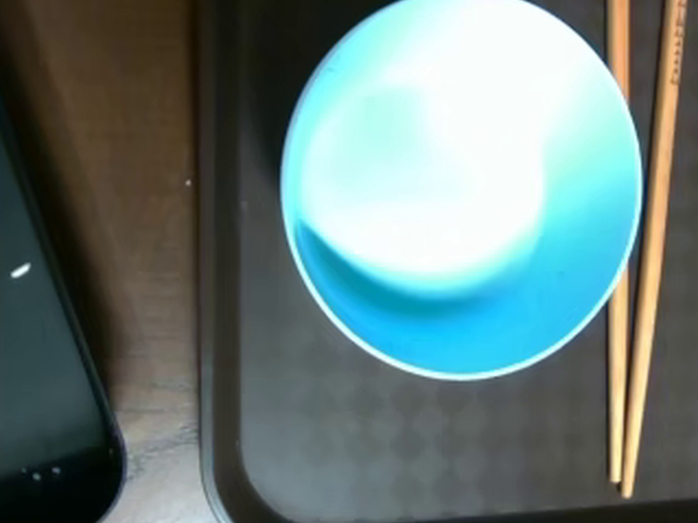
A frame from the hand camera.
From the camera, how far is the surface at (156, 447)?
Answer:
Depth: 25.1 cm.
Looking at this photo, what's the depth of the surface at (434, 410)?
Answer:
I'd say 27.5 cm.
How far off is the surface at (629, 467) from whoever took this picture?
Answer:
Depth: 29.4 cm.
Report the depth value at the surface at (163, 329).
Answer:
Close to 25.1 cm.
Length of the straight line joining the surface at (156, 447) and the surface at (421, 5)?
Answer:
roughly 17.3 cm
Distance of the surface at (228, 136) from the lens?
Answer:
It's roughly 25.2 cm from the lens.
How far does the camera sit from the surface at (421, 5)?
Answer:
It's 22.1 cm away.
